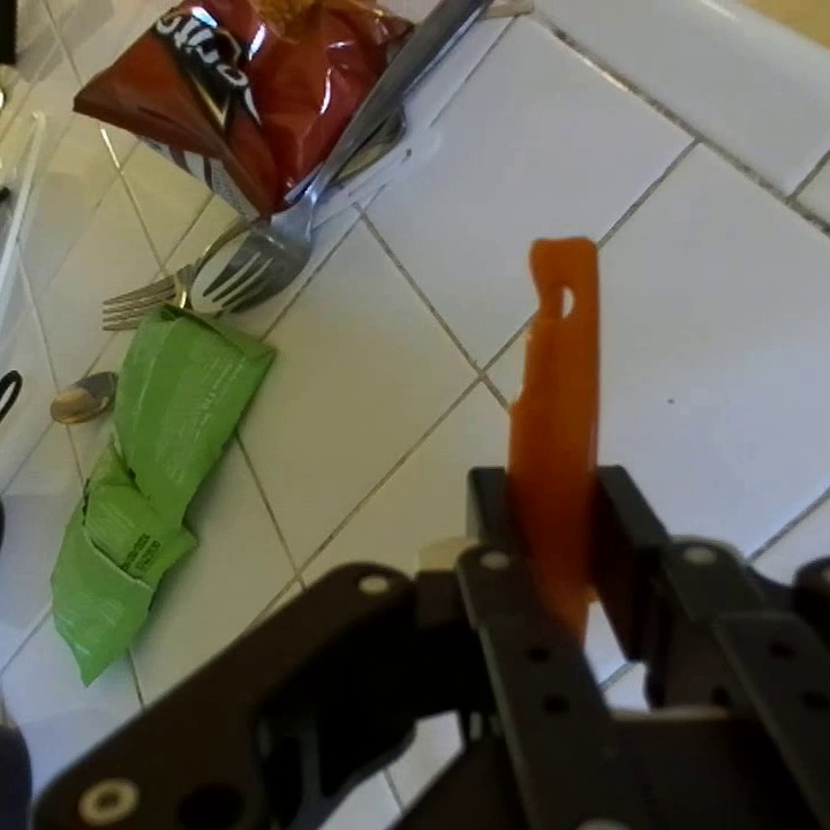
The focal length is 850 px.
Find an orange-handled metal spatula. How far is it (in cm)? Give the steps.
Pixel: (560, 382)
Endpoints: (510, 440), (598, 441)
Apparent size = sqrt((598 - 510)^2 + (441 - 440)^2) = 88 px
Physical size: about 1.6 cm
Depth = focal length * physical size / apparent size = 850 * 1.6 / 88 = 15.5 cm
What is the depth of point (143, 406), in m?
0.42
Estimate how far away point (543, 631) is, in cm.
10.2
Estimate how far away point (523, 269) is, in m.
0.31
